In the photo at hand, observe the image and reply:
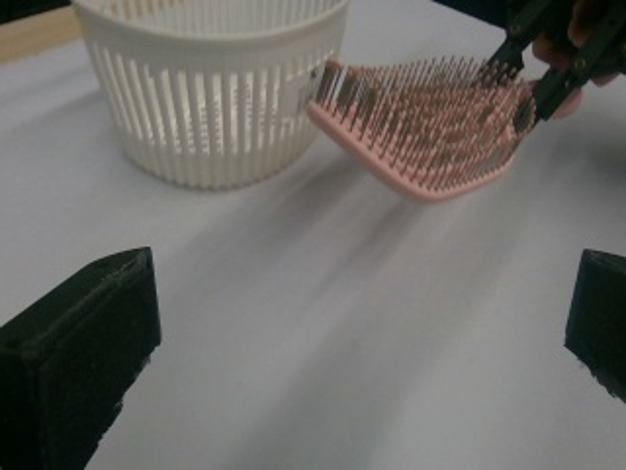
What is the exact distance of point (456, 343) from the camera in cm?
22.3

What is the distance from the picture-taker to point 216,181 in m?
0.26

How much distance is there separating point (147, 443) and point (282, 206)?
14.8 centimetres

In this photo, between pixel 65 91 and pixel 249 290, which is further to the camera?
pixel 65 91

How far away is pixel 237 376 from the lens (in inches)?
7.82

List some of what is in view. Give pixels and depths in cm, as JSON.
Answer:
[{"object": "basket wall", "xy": [214, 108], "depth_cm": 21.9}]

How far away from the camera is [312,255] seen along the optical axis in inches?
9.76

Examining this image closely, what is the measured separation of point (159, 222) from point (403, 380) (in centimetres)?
16.1

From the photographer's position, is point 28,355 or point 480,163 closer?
point 28,355

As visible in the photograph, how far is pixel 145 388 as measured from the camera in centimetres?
19.1

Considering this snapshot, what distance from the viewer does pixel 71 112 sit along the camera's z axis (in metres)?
0.30

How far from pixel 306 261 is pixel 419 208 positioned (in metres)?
0.09

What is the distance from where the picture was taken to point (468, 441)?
0.19 meters

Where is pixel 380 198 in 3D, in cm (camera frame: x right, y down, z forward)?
(4.6, -2.4, 28.4)

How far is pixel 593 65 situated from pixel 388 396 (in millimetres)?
197

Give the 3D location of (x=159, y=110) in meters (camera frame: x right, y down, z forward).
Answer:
(-0.080, -0.065, 0.222)

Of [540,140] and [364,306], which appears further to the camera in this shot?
[540,140]

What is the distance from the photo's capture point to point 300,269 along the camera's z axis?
0.24m
